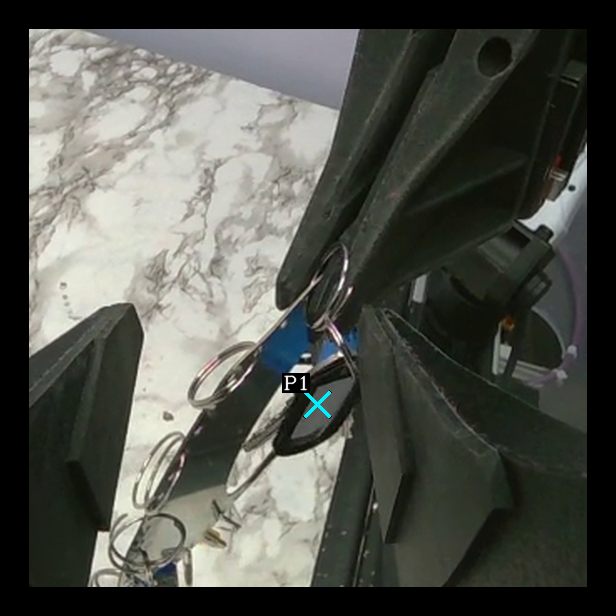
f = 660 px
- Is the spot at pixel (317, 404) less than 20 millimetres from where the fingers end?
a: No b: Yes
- a
